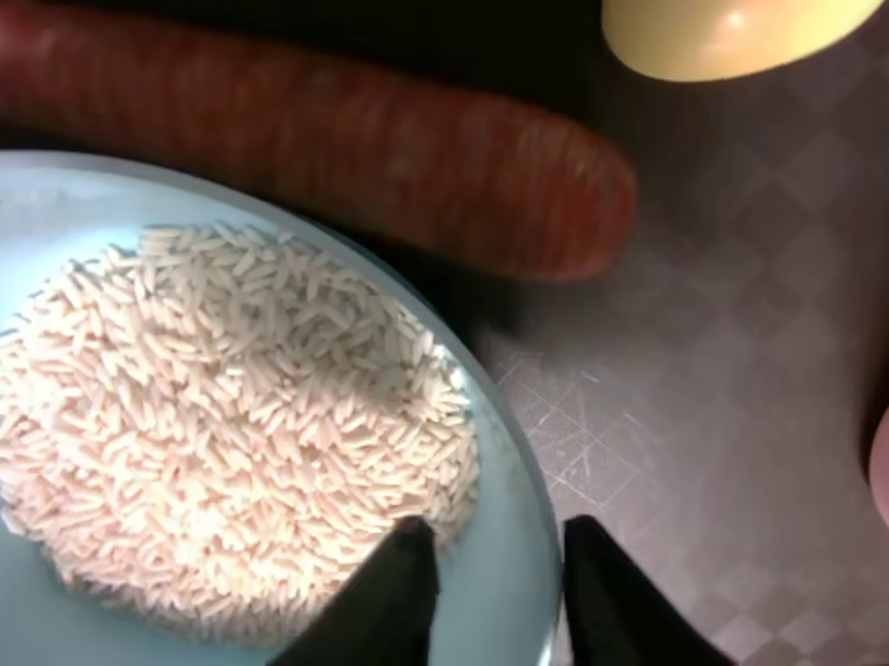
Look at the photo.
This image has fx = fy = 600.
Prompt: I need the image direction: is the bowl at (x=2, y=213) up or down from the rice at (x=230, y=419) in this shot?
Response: up

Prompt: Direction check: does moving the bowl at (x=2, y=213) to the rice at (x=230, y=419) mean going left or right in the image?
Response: right

